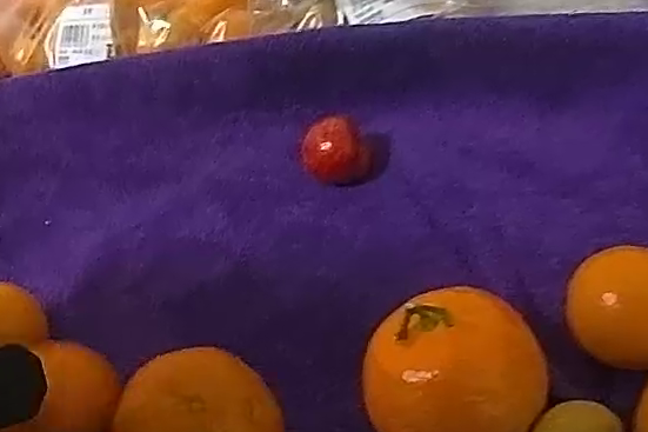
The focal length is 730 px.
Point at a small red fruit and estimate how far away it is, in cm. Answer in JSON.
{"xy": [339, 157], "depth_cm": 24.5}
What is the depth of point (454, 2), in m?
0.264
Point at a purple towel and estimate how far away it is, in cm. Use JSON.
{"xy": [142, 193], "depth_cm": 27.9}
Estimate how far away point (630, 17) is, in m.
0.240
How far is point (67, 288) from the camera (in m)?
0.249
